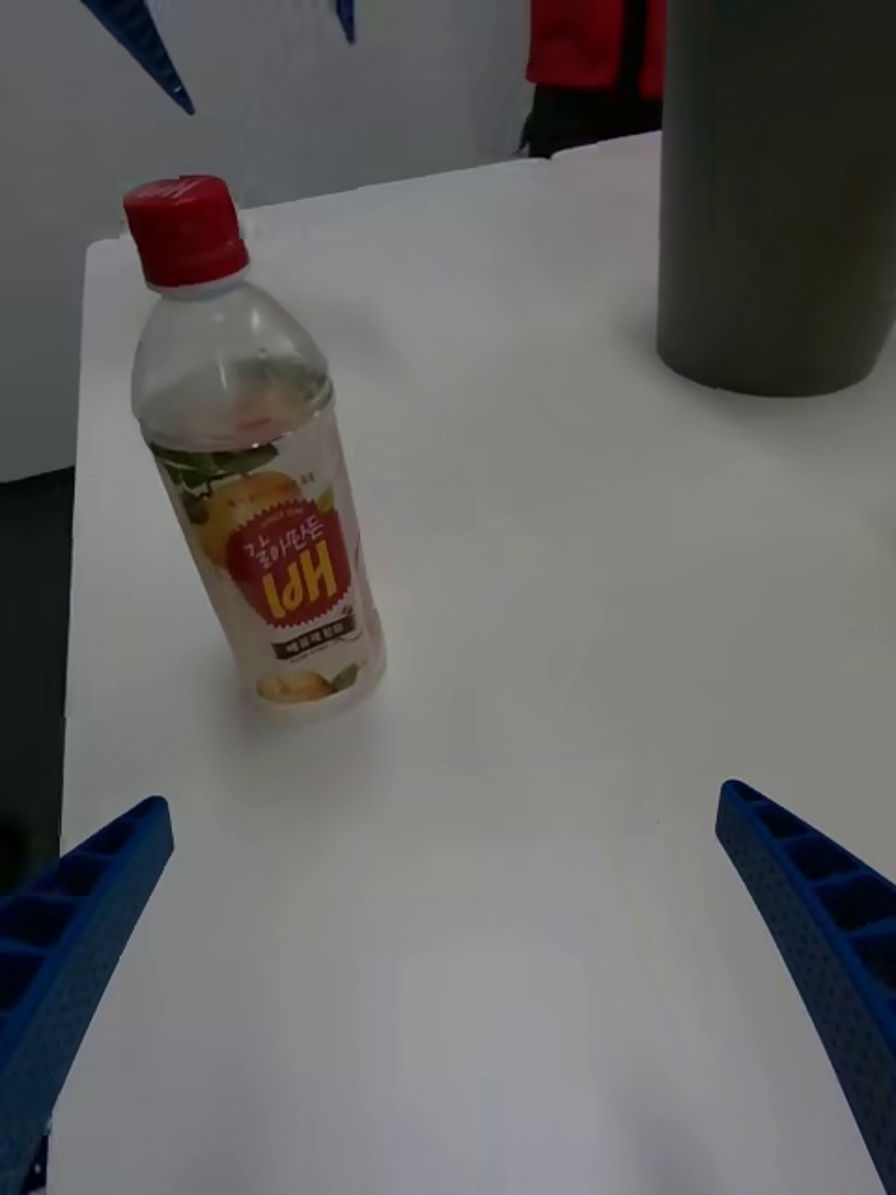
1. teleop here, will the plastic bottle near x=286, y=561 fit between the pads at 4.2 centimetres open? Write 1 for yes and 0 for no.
0
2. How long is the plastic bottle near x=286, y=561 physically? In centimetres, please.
19.7 centimetres
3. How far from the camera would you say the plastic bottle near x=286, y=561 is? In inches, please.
10.4 inches
